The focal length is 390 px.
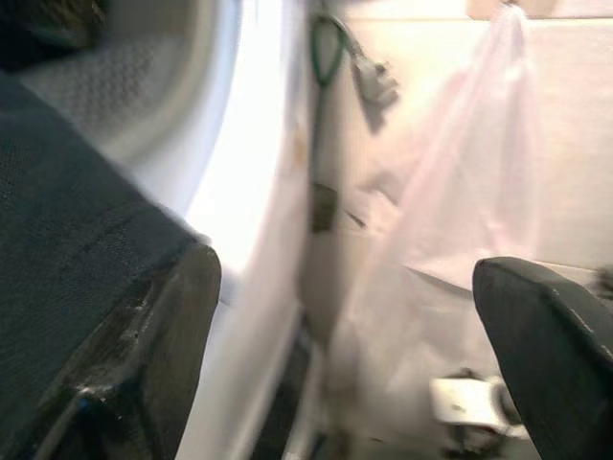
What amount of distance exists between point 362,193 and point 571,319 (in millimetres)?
434

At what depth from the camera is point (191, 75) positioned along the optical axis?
259mm

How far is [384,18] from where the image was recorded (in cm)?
38.0

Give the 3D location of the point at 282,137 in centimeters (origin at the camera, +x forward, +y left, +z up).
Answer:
(31.7, 2.2, 7.4)

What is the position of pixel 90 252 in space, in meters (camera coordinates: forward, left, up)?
(0.084, 0.047, -0.005)

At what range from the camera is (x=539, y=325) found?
72 millimetres

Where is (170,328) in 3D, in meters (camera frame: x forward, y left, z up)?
(0.067, 0.024, -0.017)

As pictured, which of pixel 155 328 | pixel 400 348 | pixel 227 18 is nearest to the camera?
pixel 155 328

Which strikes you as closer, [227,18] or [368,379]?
[227,18]

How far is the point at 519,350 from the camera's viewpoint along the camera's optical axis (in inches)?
3.14

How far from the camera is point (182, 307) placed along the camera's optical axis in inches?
2.90

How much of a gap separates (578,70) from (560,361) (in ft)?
1.254

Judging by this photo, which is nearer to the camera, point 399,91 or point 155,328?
point 155,328

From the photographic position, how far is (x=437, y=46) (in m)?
0.369

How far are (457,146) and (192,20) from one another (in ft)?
0.938

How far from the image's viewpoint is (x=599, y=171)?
39.6 centimetres

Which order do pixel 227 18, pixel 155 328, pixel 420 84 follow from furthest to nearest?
1. pixel 420 84
2. pixel 227 18
3. pixel 155 328

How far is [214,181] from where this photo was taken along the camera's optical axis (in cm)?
27.8

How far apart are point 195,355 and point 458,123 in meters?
0.388

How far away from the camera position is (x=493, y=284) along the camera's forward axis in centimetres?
9.3

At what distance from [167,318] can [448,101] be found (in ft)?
1.283

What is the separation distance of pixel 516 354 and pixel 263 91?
268 millimetres

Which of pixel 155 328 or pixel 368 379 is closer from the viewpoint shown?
pixel 155 328
